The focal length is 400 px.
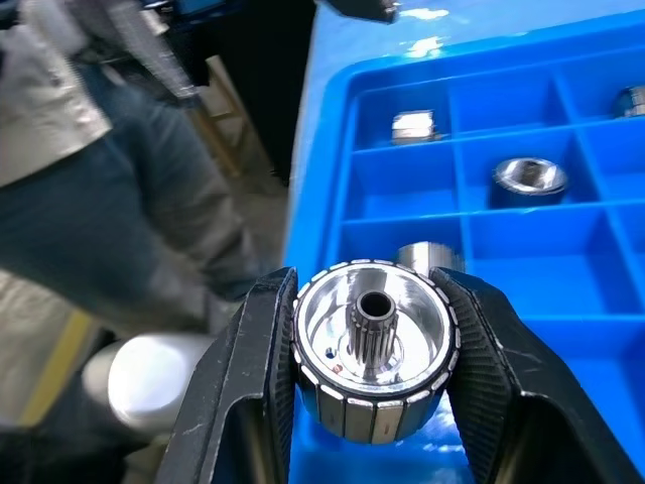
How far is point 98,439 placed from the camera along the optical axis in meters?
0.301

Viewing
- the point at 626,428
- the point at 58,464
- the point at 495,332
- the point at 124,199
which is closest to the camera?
the point at 495,332

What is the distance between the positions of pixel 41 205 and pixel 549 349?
471 millimetres

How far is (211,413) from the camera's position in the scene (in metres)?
0.059

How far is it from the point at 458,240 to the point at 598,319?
0.059 meters

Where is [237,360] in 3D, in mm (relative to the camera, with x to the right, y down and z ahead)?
(-13, 19, 66)

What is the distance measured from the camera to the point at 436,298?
0.083 metres

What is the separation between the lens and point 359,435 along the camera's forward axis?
0.259ft

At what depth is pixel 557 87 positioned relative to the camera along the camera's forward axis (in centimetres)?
20.2

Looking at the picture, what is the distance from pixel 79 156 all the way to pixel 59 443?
28.1 centimetres

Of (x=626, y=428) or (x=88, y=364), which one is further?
(x=88, y=364)

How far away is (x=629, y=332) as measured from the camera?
0.132 metres

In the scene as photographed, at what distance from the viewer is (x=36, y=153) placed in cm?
37.8

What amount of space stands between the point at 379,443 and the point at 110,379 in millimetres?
300

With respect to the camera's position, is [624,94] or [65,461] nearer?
[624,94]

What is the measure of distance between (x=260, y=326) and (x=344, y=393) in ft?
0.065

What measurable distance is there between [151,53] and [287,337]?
0.087 m

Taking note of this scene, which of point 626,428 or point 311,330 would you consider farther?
point 626,428

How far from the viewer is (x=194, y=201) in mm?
683

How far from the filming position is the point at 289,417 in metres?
0.073

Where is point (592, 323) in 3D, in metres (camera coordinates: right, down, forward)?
(0.094, 0.027, 0.132)

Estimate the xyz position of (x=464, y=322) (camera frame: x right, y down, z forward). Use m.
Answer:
(0.030, 0.015, 0.078)

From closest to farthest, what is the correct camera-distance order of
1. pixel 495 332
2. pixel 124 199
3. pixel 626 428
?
pixel 495 332, pixel 626 428, pixel 124 199
